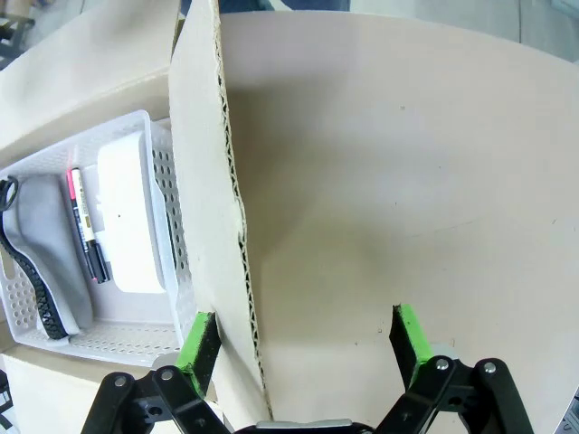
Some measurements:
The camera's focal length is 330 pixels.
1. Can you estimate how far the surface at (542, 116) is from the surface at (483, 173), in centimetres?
9.5
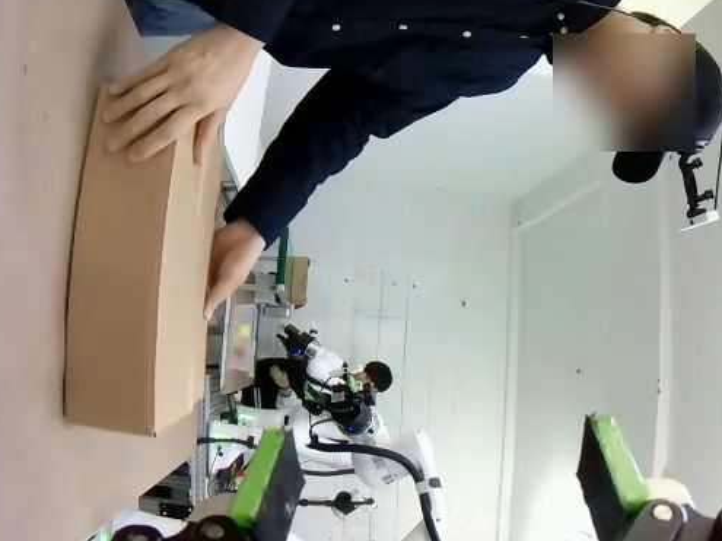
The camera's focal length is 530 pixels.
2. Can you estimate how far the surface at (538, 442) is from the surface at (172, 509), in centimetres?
212.8
